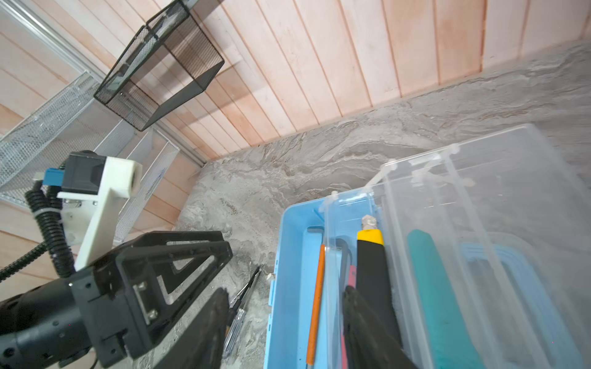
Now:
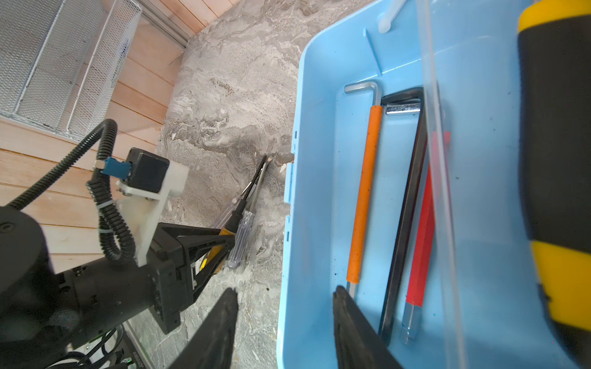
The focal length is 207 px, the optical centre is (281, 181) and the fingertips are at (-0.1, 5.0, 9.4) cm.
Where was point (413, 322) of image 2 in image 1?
out of view
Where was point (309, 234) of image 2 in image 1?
[282, 328]
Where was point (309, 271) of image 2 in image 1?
[282, 355]
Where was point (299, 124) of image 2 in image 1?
[279, 252]
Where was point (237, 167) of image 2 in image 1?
[235, 272]
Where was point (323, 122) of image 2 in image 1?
[294, 251]
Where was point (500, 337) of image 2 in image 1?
out of view
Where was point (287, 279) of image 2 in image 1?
[268, 357]
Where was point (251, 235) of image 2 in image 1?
[242, 329]
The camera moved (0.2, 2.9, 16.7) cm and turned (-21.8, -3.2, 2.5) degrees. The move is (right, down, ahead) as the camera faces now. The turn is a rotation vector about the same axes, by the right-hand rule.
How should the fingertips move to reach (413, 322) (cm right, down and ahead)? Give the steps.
Same point in image 1: out of view, so can't triangulate
Depth by eye ≈ 14.9 cm
Right of the camera ≈ 9.6 cm
Down from the camera ≈ 9.6 cm
Offset = (right, down, depth) - fingertips = (9.6, 9.6, 14.9) - (-0.1, 5.0, 9.4) = (9.7, 4.6, 5.5) cm
Between the fingers? no
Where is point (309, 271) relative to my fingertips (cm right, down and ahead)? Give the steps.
Same point in image 1: (282, 355)
Lens distortion: small, but non-square pixels can throw off triangulation
Depth by eye ≈ 17.1 cm
Right of the camera ≈ 2.3 cm
Down from the camera ≈ 7.0 cm
Offset = (right, down, depth) - fingertips = (2.3, 7.0, 17.1) - (-0.1, 5.0, 9.4) = (2.4, 2.0, 7.7) cm
Between the fingers? no
